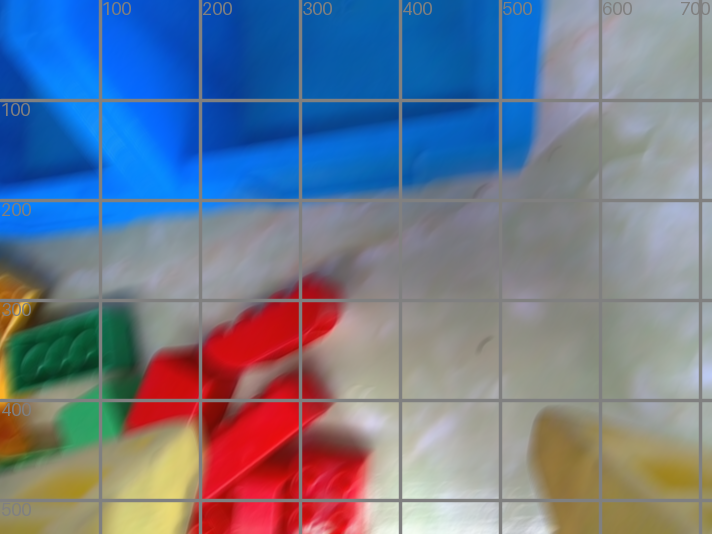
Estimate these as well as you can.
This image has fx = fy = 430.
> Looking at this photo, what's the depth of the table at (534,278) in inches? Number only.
7.7
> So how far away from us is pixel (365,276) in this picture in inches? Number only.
8.5
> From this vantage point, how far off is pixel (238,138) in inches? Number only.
8.8
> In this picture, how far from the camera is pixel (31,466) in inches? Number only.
2.8
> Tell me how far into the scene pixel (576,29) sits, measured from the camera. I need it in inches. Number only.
8.1
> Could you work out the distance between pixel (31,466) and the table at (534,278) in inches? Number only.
7.3
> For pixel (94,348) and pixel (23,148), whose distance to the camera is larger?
pixel (23,148)
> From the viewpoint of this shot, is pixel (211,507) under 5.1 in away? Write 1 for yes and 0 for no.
0
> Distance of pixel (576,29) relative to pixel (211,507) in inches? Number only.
11.0
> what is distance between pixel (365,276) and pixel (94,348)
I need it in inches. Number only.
5.7
